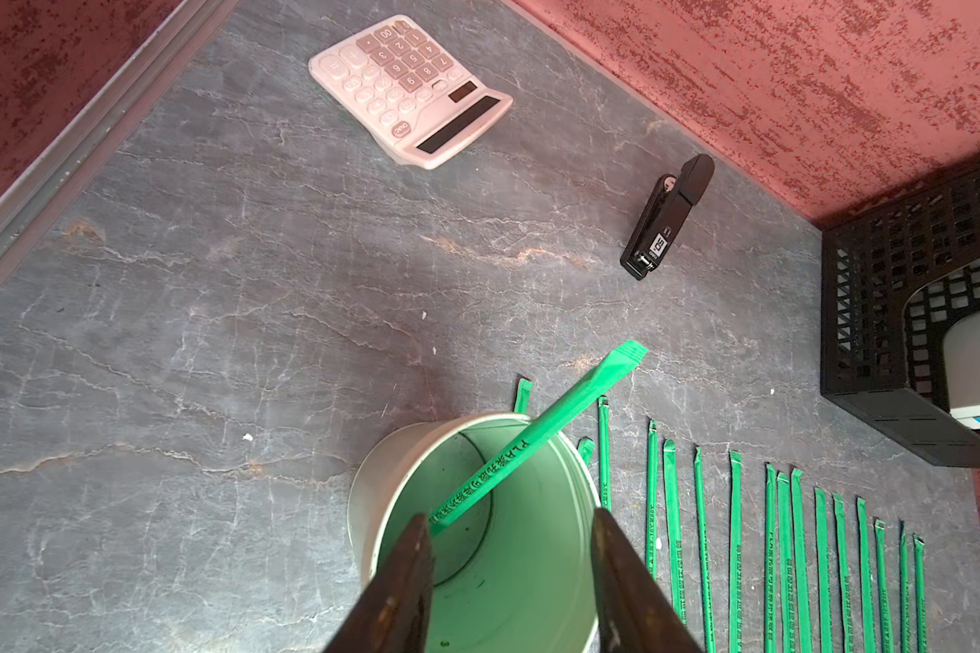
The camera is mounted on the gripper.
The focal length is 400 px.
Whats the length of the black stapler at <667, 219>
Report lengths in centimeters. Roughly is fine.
~15 cm
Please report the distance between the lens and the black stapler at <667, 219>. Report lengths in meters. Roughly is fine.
~0.42 m
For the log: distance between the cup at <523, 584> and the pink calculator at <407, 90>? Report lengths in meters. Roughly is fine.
~0.36 m
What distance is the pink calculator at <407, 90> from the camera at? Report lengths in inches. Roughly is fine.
~14 in
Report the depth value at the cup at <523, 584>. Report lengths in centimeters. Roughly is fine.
~22 cm
